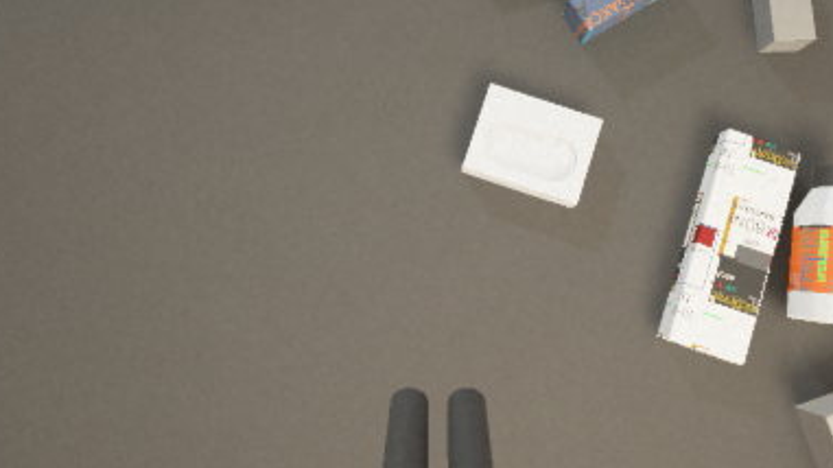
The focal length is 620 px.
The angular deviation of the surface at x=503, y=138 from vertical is 89°.
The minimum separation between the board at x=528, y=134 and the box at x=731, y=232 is 0.075 m.
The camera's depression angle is 85°.
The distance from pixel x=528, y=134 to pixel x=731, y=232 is 0.137 m.
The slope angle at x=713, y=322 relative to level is 0°.
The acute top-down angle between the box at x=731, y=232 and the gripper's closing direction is 71°.
